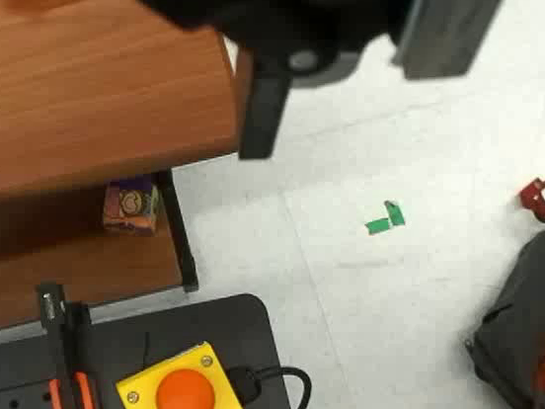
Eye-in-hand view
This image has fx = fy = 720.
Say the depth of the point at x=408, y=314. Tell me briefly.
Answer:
It's roughly 1.259 m from the lens.
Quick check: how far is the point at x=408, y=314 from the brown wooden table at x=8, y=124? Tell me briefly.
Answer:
Around 0.868 m.
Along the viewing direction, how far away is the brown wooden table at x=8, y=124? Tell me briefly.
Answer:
Roughly 0.548 m from the viewpoint.
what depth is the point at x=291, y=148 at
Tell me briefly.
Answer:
It's about 1.332 m away.
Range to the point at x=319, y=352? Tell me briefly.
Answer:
Depth: 1.231 m.
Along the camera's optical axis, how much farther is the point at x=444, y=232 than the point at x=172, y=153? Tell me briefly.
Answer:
I'd say 0.748 m.
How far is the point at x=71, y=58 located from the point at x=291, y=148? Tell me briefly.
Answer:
It's about 0.787 m.
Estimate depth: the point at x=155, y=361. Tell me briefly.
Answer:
Estimated at 0.546 m.
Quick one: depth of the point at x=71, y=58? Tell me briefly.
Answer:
That's 0.570 m.
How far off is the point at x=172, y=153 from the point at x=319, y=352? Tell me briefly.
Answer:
Looks like 0.748 m.
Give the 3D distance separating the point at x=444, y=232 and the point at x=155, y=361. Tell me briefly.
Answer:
~0.852 m
